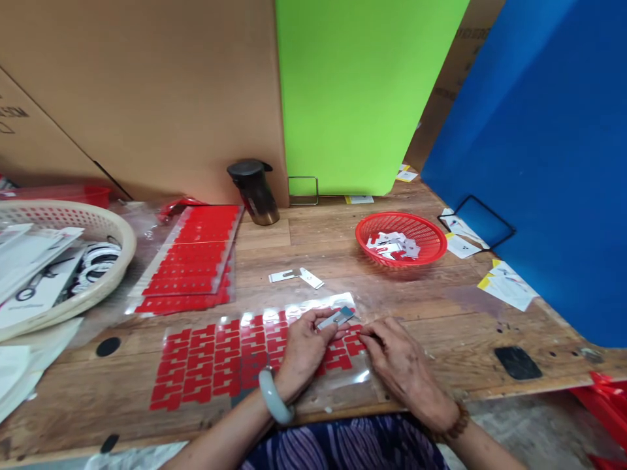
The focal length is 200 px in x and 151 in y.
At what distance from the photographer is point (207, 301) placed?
0.373 metres

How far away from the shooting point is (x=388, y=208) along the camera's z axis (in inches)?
22.26

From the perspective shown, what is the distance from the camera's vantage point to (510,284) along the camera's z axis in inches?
15.49

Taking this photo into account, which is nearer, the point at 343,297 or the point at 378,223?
the point at 343,297

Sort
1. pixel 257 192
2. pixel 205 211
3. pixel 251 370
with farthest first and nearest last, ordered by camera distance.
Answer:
pixel 205 211, pixel 257 192, pixel 251 370

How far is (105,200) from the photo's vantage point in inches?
20.00

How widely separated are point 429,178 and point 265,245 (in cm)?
53.5

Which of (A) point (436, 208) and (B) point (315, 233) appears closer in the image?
(B) point (315, 233)

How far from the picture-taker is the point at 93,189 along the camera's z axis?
0.478 m

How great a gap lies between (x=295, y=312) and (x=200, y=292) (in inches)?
7.29

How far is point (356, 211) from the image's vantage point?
0.554 m

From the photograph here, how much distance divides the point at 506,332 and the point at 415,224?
28.4 cm

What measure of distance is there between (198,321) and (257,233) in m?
0.261

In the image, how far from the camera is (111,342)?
33.8cm

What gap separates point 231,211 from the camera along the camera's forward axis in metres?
0.552

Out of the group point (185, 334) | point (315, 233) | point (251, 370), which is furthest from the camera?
point (315, 233)

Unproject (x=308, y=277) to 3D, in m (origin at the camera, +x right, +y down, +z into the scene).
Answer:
(-0.009, 0.111, 0.407)

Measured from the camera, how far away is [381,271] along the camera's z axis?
41.5 cm

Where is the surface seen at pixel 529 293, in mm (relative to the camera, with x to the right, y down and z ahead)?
(408, 146, 380)

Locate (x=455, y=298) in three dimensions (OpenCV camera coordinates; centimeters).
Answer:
(26.2, 15.5, 37.2)

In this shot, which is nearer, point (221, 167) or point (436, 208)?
point (221, 167)

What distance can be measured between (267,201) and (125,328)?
0.404 m

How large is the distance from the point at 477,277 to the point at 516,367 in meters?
0.185
